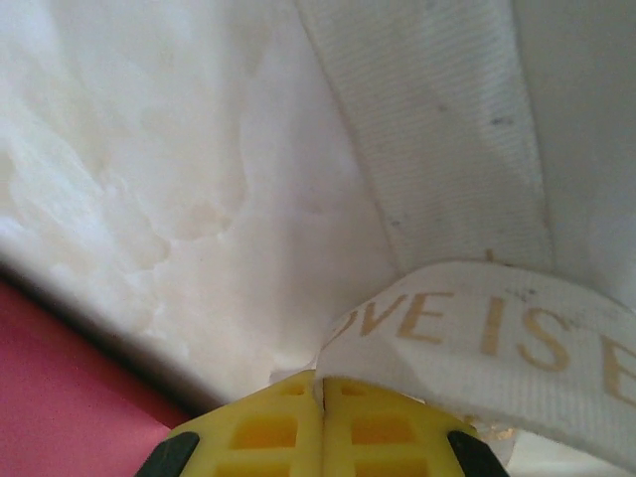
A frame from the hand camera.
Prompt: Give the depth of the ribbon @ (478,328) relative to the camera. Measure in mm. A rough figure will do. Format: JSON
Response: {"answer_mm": 58}

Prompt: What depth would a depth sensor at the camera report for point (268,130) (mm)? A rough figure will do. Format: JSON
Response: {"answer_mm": 67}

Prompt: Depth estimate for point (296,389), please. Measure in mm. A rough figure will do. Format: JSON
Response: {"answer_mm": 81}

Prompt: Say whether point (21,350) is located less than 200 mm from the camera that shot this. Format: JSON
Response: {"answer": true}

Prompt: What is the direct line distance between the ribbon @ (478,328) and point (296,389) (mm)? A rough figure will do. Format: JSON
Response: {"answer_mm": 40}

